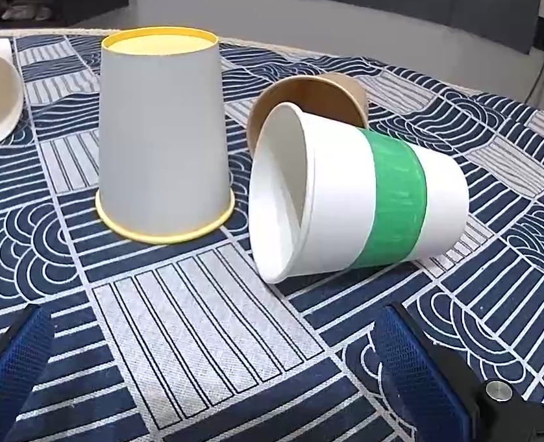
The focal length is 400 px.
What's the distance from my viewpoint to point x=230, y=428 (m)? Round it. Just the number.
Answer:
0.12
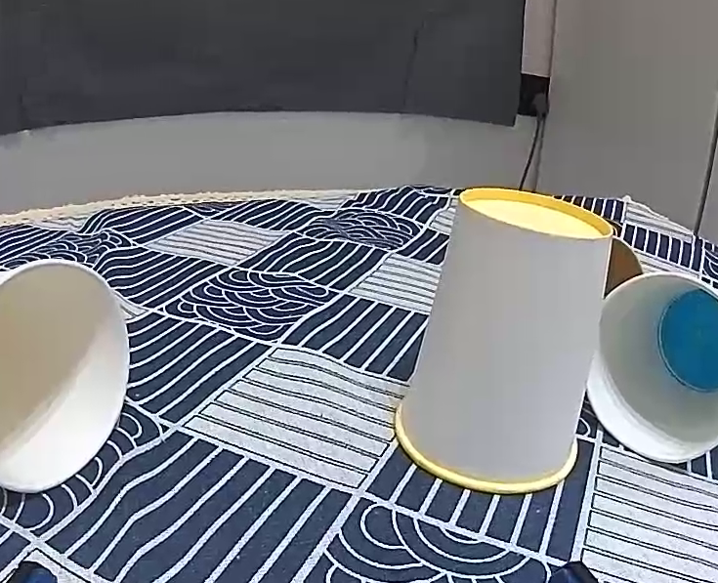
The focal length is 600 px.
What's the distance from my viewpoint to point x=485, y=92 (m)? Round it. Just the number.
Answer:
1.14
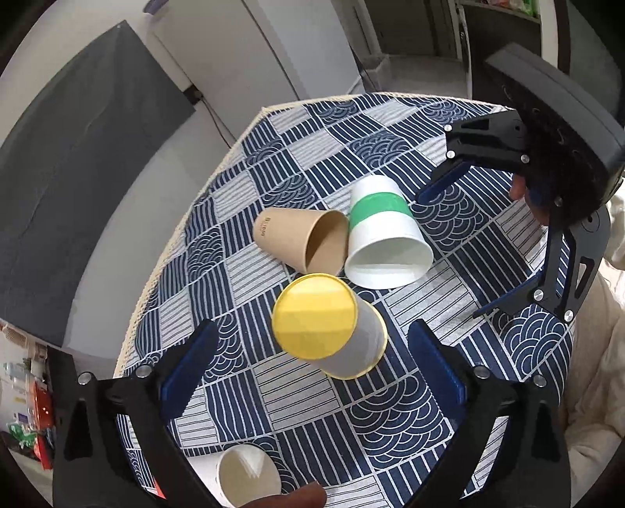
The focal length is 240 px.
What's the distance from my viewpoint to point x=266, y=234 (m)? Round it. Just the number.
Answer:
0.23
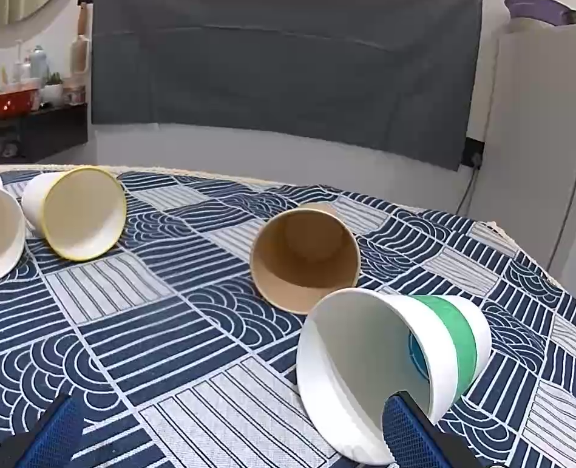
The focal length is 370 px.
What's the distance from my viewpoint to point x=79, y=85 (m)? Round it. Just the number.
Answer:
0.99
